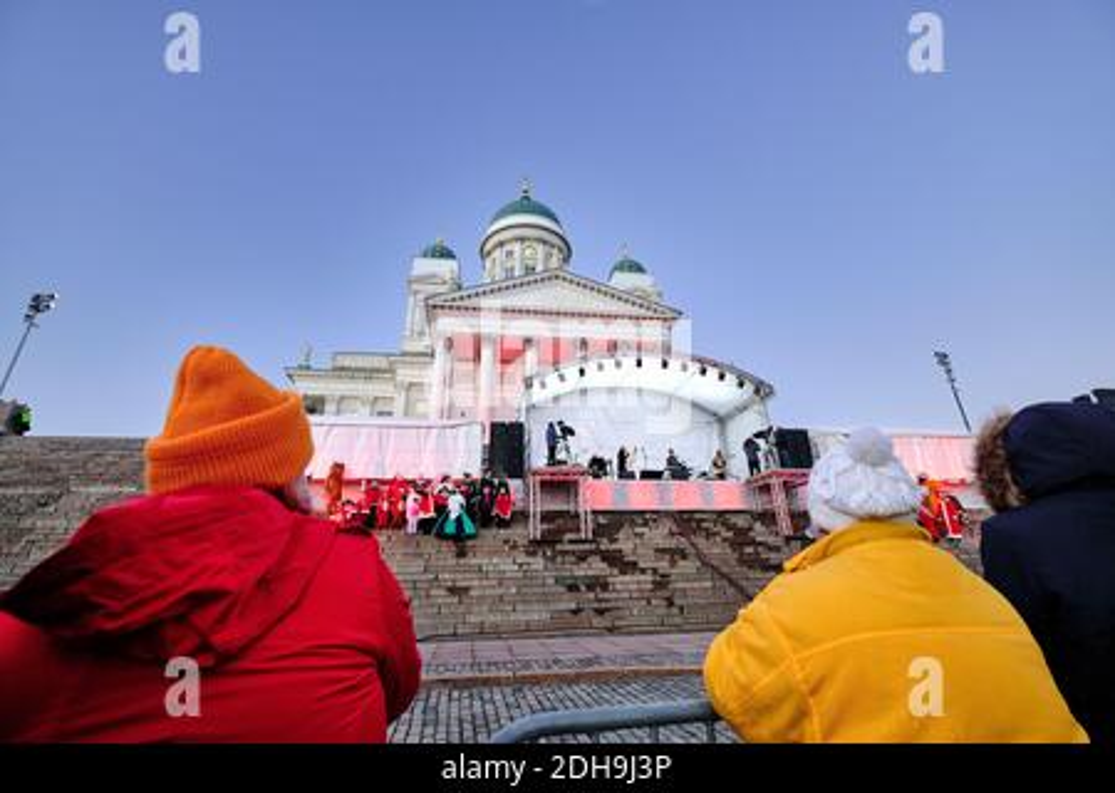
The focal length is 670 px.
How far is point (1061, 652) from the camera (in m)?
1.374
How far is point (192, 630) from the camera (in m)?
1.097
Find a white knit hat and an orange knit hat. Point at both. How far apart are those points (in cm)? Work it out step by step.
White knit hat: at (861, 484), depth: about 133.9 cm
Orange knit hat: at (226, 429), depth: about 122.5 cm
Gap in the image plane: about 121.2 cm
Depth gap = 133.9 - 122.5 = 11.4 cm
Distance = sqrt(gap in the image plane^2 + depth gap^2) = sqrt(121.2^2 + 11.4^2) = 121.7 cm
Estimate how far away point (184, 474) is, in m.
1.207
